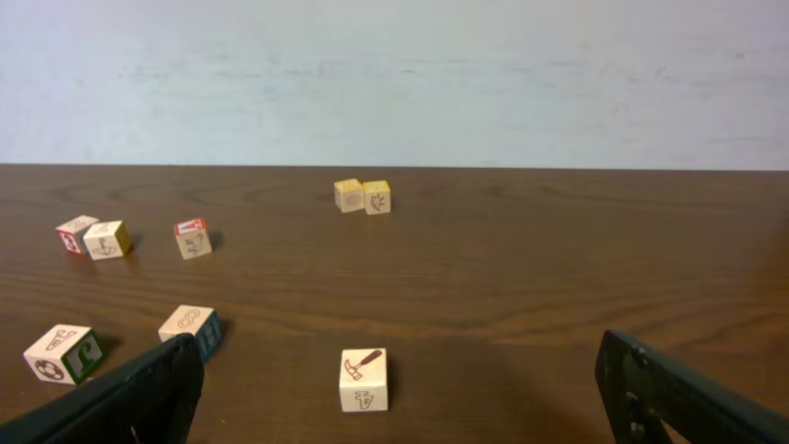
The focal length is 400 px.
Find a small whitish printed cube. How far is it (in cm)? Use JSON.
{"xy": [64, 355], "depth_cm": 27.3}
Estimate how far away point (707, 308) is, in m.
0.331
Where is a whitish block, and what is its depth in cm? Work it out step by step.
Location: (107, 241)
Endpoints: (105, 223), (110, 257)
Size in the image = √((110 - 105)² + (257 - 223)²) = 34 px
Actual size ≈ 3.6 cm
Depth = focal length · actual size / size in the image = 400 · 3.6 / 34 = 42.4 cm
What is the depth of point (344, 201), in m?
0.486
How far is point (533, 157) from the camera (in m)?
0.580
